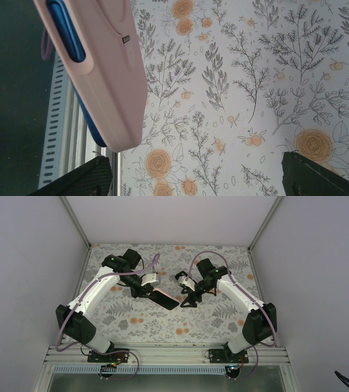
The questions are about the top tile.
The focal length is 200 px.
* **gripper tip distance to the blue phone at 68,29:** 0.077 m
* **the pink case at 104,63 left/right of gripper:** Left
